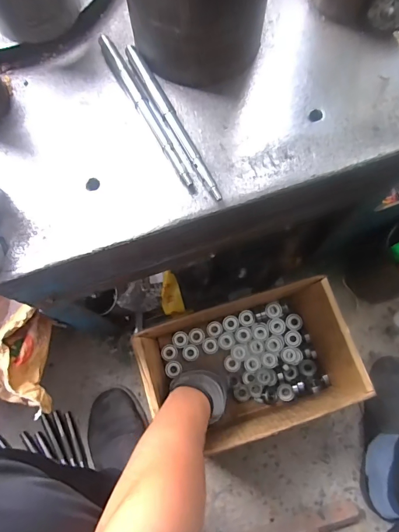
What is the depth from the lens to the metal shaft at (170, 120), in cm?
34.5
